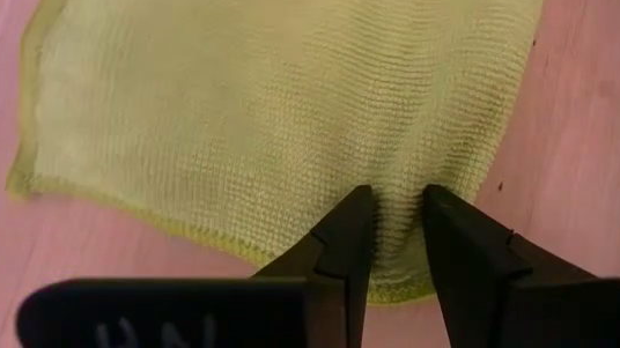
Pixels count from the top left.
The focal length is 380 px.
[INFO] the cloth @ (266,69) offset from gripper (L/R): 3.9cm to the left.
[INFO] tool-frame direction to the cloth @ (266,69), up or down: Up.
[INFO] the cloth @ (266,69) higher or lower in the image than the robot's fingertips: Higher.
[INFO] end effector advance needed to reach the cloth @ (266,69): 1.8cm.
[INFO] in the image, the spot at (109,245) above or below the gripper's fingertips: Below.
